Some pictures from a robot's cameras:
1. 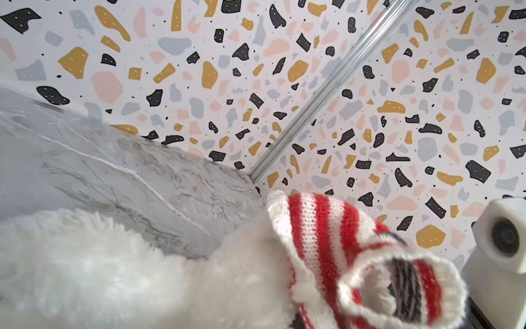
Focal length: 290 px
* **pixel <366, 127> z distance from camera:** 83.9 cm
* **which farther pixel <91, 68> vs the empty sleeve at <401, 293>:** pixel <91, 68>
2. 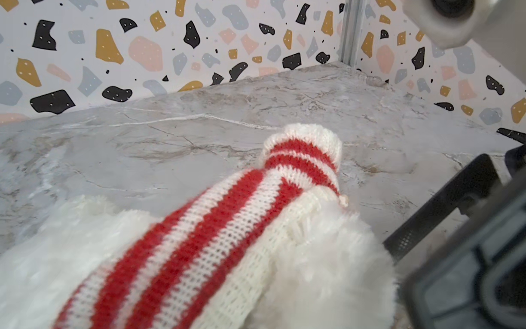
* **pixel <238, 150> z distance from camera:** 42.8 cm
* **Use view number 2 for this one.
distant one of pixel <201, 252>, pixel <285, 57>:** pixel <285, 57>
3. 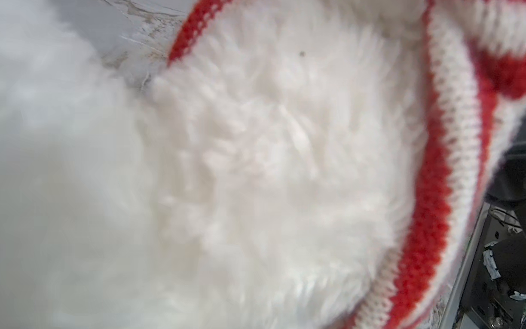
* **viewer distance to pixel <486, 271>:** 32.0 cm
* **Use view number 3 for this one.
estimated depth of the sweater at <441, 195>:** 5.4 cm
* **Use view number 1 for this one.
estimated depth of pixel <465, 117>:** 70.7 cm
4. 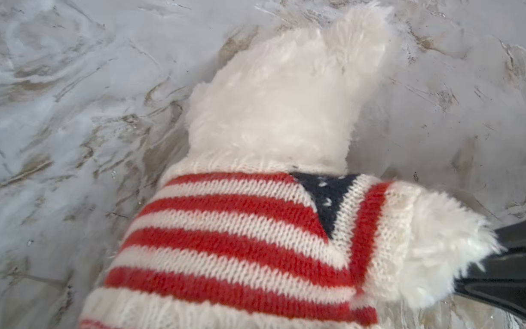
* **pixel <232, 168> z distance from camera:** 12.6 cm
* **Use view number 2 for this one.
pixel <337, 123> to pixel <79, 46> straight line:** 44.6 cm
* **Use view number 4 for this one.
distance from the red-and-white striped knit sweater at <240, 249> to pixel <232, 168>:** 3.6 cm
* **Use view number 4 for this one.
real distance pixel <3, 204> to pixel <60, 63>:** 10.9 cm
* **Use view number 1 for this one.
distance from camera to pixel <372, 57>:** 86.9 cm
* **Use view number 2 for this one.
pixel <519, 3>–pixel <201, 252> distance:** 12.9 cm
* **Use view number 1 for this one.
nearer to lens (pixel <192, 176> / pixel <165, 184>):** pixel <165, 184>
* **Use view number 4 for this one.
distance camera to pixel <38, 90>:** 24.2 cm
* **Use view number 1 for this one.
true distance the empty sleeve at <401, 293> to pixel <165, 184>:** 56.1 cm
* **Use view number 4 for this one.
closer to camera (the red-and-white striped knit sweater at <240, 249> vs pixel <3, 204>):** the red-and-white striped knit sweater at <240, 249>
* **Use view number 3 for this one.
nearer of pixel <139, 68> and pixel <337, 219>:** pixel <337, 219>
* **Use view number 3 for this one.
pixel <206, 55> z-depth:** 7.0 cm
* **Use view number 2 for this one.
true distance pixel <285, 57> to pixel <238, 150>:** 38.8 cm
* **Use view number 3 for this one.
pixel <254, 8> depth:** 7.1 cm
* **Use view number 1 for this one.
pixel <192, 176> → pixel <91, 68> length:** 27.0 cm
